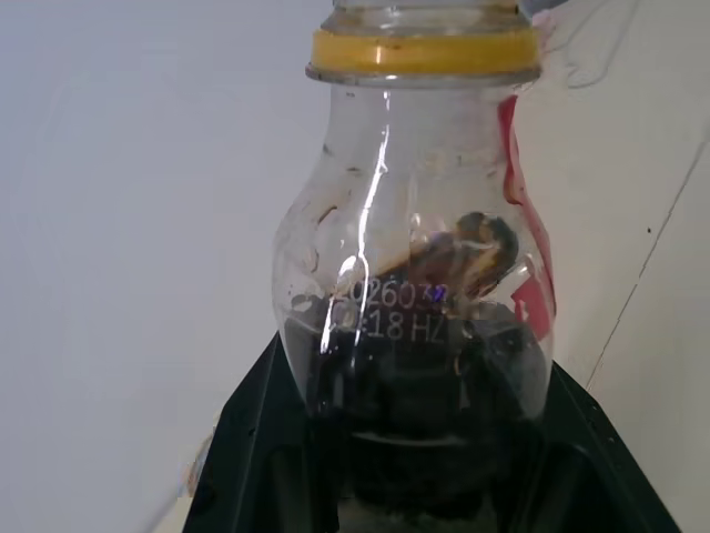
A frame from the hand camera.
**Seen from the camera, which is farther off, the surface at [698, 140] or the surface at [617, 342]?**
The surface at [698, 140].

**Depth of the surface at [590, 400] from the viewer?**
7.7 cm.

**Let me know the depth of the surface at [592, 464].**
6.2 cm.

**How far off is the surface at [620, 444] from whoever took this picture?**
6.6 cm.

**what depth is the surface at [526, 478] at**
6.7 cm.

**Compute the depth of the surface at [527, 515] in camera coordinates.**
6.6 cm.

**Judging from the image, how far is the surface at [617, 342] from the surface at [526, 478]?**
23.2 cm.

**Let me check the distance from the surface at [592, 464] to the surface at [620, 444].**
0.8 cm.

